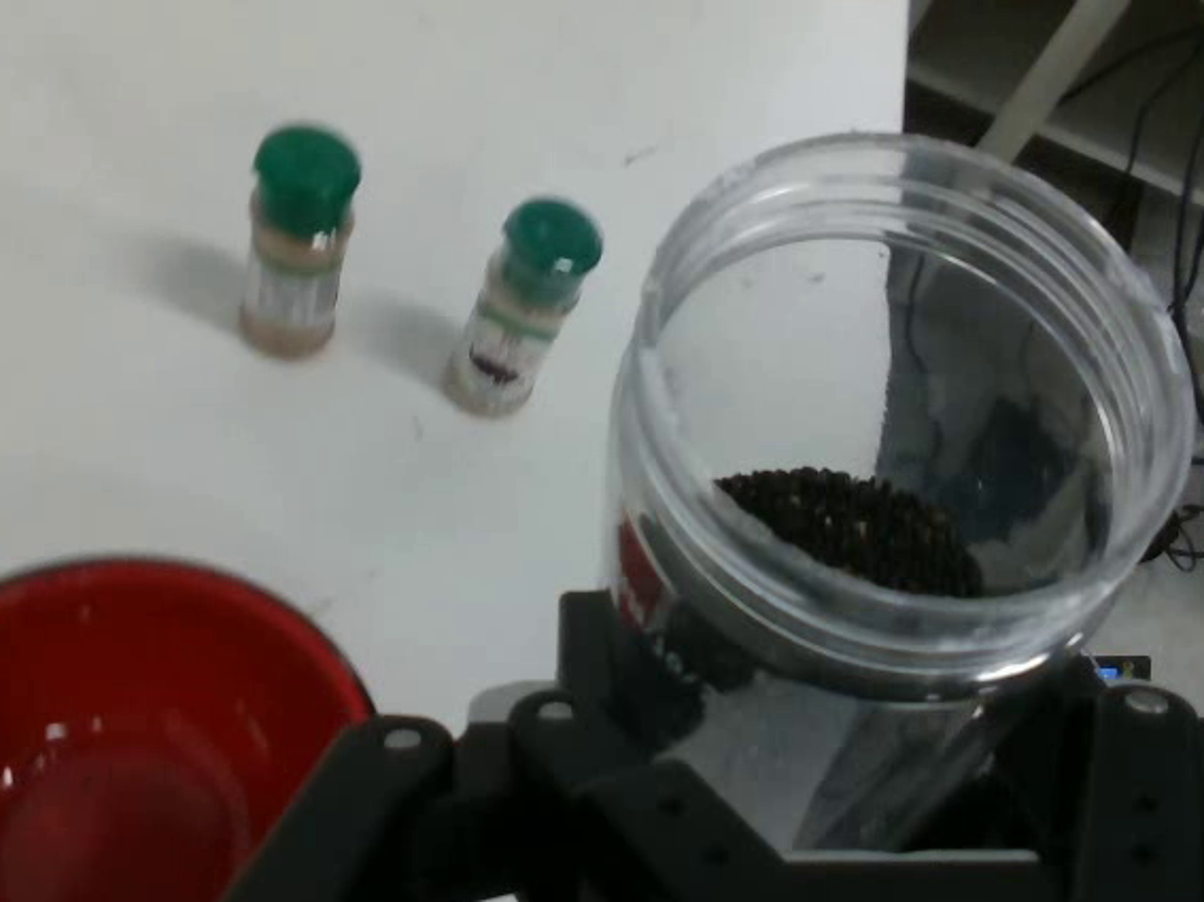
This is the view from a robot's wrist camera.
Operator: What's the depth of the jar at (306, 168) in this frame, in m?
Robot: 0.450 metres or so.
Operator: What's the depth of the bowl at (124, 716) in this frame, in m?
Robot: 0.428 metres or so.
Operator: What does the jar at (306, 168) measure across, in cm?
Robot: I'd put it at 3.3 centimetres.
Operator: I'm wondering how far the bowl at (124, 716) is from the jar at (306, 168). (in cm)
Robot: Roughly 19.7 centimetres in a straight line.
